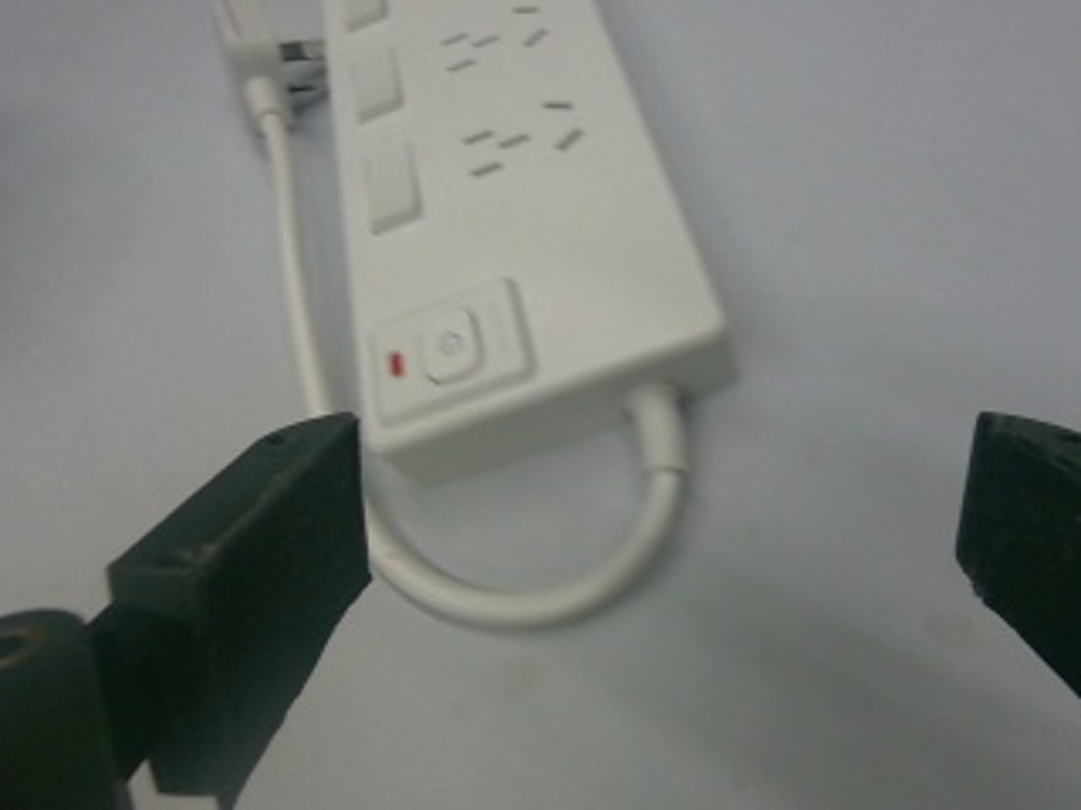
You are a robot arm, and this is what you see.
* **range to the switch at (x=447, y=329):** 17 centimetres.
* **range to the power strip at (x=538, y=305):** 17 centimetres.
